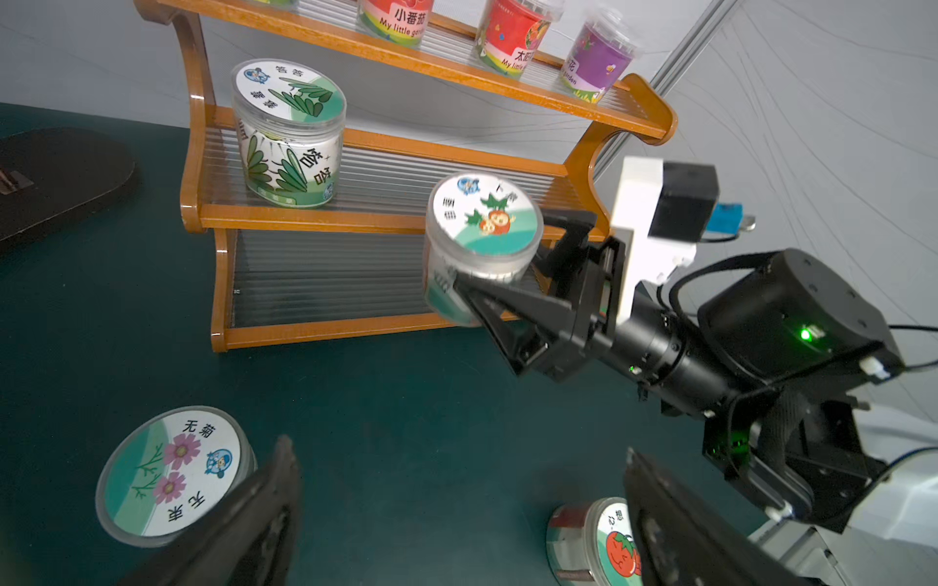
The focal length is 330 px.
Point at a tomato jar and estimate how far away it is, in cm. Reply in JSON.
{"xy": [483, 216], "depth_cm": 22.1}
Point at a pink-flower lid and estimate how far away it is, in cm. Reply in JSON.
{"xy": [174, 467], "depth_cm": 23.3}
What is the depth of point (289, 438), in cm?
31.1
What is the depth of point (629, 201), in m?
0.17
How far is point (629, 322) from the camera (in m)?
0.21
